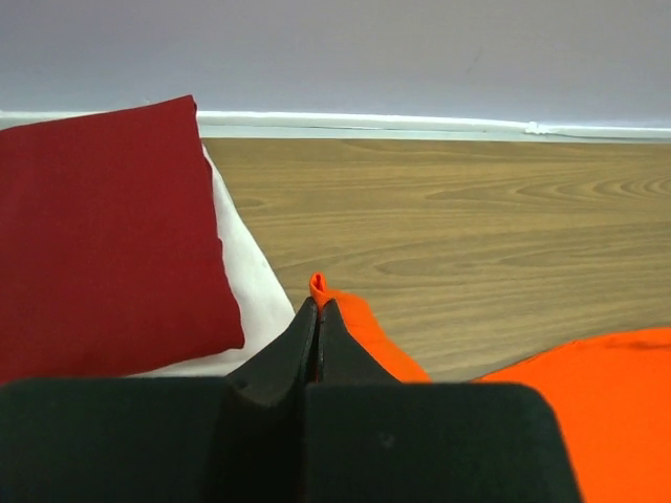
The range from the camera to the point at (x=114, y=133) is 11.8 in.
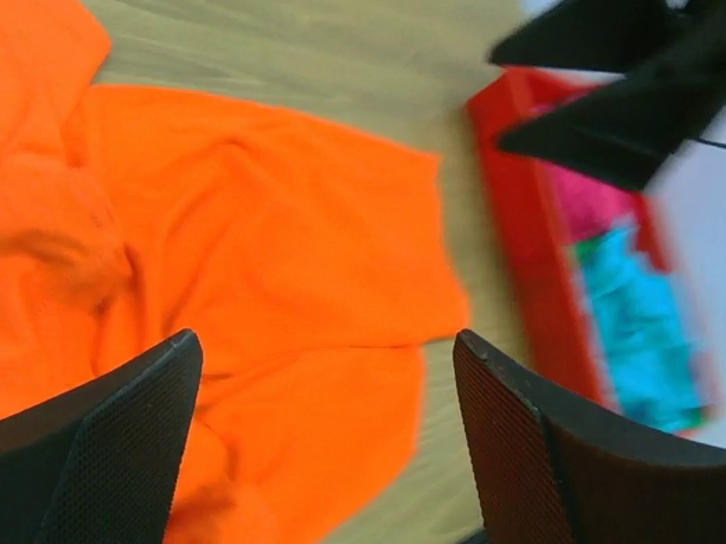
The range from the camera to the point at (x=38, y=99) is 12.1 in.
